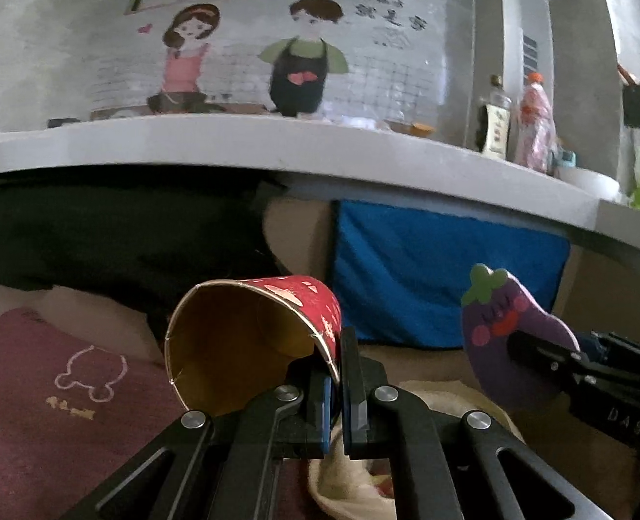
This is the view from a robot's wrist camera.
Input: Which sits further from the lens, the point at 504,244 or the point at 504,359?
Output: point at 504,244
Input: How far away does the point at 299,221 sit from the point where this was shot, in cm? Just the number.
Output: 32.5
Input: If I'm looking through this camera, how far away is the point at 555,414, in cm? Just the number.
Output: 34.6
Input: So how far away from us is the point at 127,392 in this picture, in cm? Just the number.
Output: 31.4
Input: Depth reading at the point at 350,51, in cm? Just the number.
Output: 73.7
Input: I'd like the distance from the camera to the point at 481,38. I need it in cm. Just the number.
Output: 66.0
